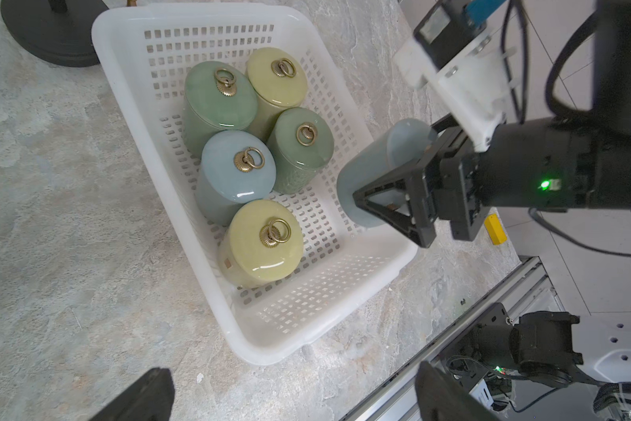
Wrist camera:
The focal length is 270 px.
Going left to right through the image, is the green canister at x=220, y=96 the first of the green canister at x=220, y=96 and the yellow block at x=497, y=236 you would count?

yes

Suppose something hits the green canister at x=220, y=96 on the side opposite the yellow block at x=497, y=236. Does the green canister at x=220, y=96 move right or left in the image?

right

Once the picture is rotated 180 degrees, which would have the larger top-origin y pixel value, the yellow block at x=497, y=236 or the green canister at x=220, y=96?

the green canister

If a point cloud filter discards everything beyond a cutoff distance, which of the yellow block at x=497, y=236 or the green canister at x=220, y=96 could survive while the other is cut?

the green canister

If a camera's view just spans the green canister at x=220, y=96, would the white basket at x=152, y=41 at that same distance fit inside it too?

no

